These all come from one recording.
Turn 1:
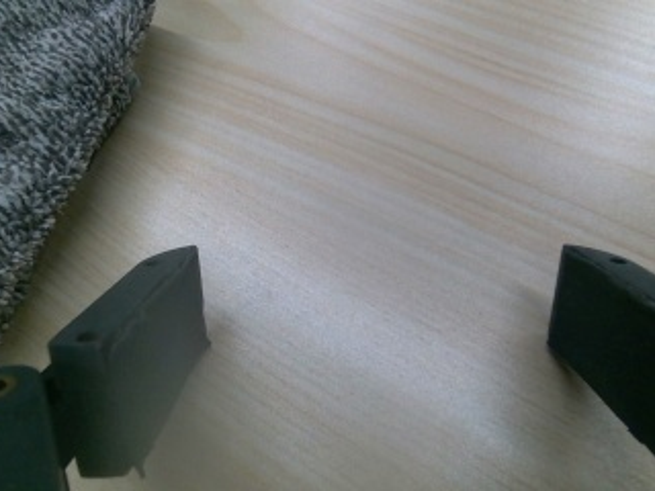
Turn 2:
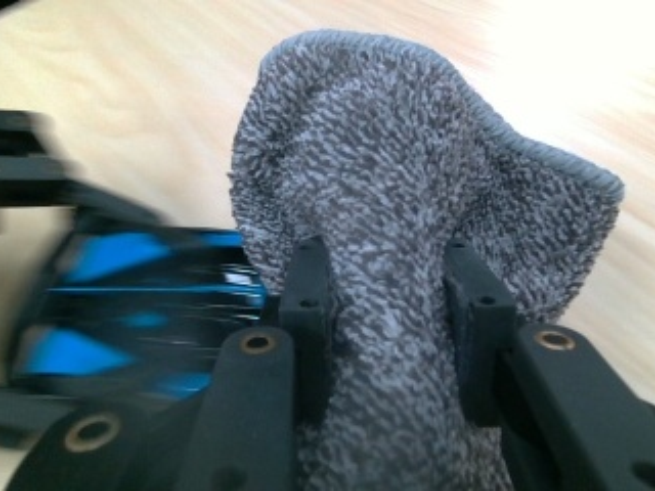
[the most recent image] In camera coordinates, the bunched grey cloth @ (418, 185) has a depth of 0.093 m.
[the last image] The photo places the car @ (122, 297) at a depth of 0.148 m.
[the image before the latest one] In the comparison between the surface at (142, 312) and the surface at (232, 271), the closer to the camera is the surface at (142, 312).
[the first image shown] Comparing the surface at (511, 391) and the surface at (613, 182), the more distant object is the surface at (613, 182).
